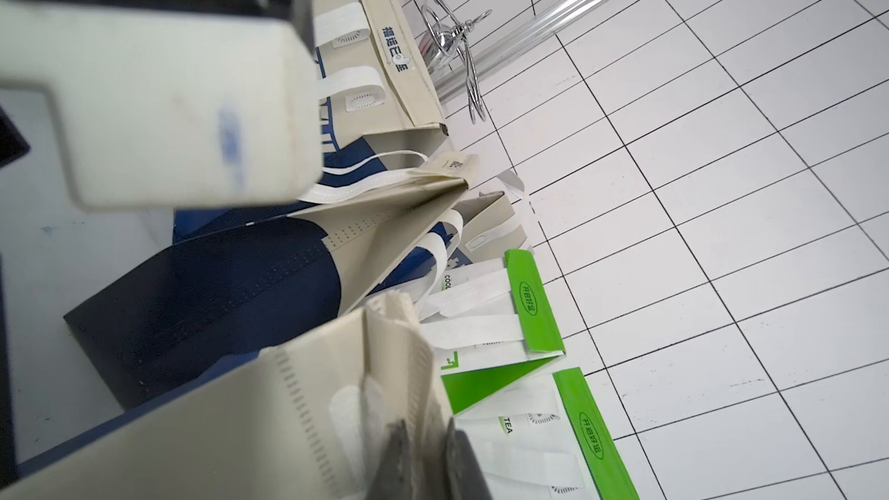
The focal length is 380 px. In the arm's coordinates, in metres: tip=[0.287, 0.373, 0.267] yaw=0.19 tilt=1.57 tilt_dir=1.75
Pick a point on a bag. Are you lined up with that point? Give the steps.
Bag: pixel (238, 288)
Where the gripper would land if it went straight down: (346, 486)
Error right in the picture: about -0.023 m
Error up in the picture: about 0.127 m
Picture right, in the arm's axes = (cos(yaw), sin(yaw)) = (cos(0.19), sin(0.19)) = (0.982, 0.189)
Picture up, in the arm's axes = (-sin(yaw), cos(yaw)) = (-0.189, 0.982)
Move = error right * picture right + error up * picture up = -0.023 * (0.982, 0.189) + 0.127 * (-0.189, 0.982) = (-0.047, 0.120) m
Target = tip + move = (0.287, 0.373) + (-0.047, 0.120) = (0.240, 0.493) m
Distance to move = sqrt((-0.047)^2 + 0.120^2) = 0.129 m
Lined up (within 0.02 m)? 0.129 >= 0.02, so no
